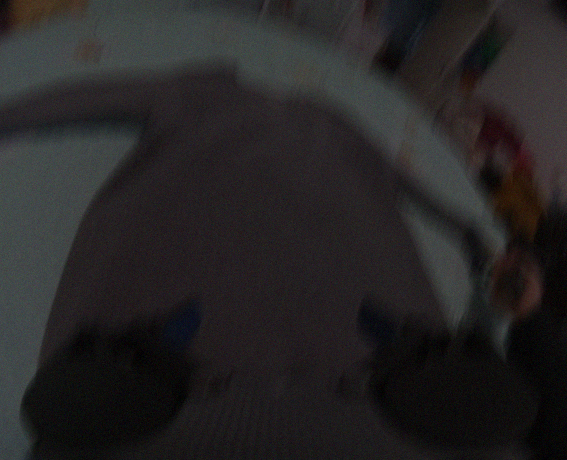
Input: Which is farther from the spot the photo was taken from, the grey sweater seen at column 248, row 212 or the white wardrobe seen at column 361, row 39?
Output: the white wardrobe
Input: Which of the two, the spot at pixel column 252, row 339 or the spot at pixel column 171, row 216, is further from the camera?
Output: the spot at pixel column 171, row 216
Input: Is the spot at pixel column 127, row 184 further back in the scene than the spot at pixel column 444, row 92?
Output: no
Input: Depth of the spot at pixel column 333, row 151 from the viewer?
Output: around 37.9 cm
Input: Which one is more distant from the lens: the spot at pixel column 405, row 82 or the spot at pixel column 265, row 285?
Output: the spot at pixel column 405, row 82
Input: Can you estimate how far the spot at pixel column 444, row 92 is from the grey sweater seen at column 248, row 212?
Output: around 293.2 cm
